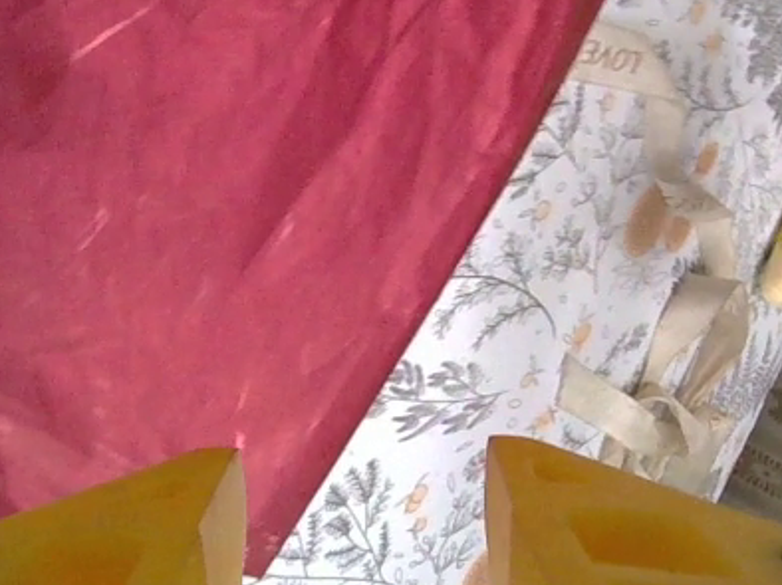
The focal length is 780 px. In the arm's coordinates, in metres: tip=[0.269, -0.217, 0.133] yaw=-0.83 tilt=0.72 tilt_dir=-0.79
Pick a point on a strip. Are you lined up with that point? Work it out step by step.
Strip: at (628, 60)
Spot straight below the gripper: (42, 218)
Error right in the image: about 0.253 m
Error up in the image: about -0.015 m, after correcting for the viewing angle (in raw pixels, the point is above the landing spot)
Image right, in the arm's axes = (cos(yaw), sin(yaw)) = (cos(-0.83), sin(-0.83)) = (0.675, -0.738)
Image up, in the arm's axes = (-sin(yaw), cos(yaw)) = (0.738, 0.675)
Move = error right * image right + error up * image up = 0.253 * (0.675, -0.738) + (-0.015) * (0.738, 0.675) = (0.160, -0.197) m
New position = tip + move = (0.269, -0.217) + (0.160, -0.197) = (0.429, -0.414) m
Length of the move = sqrt(0.160^2 + (-0.197)^2) = 0.254 m
Lined up (within 0.02 m)? 0.254 >= 0.02, so no
